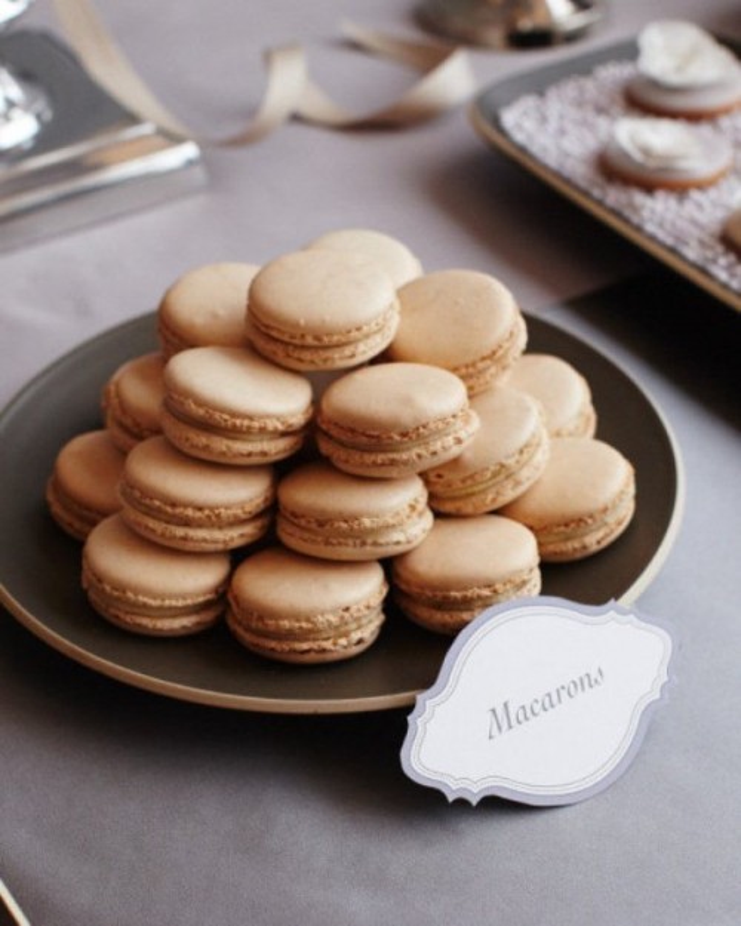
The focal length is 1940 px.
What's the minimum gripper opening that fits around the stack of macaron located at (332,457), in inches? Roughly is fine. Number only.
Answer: 6
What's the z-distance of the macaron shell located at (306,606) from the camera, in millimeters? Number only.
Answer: 552
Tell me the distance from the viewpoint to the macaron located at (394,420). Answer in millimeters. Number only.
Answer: 558
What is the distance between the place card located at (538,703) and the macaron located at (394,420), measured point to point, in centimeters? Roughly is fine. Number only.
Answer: 9
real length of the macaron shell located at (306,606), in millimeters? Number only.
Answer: 43
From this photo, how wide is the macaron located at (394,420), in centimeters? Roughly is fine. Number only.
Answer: 4
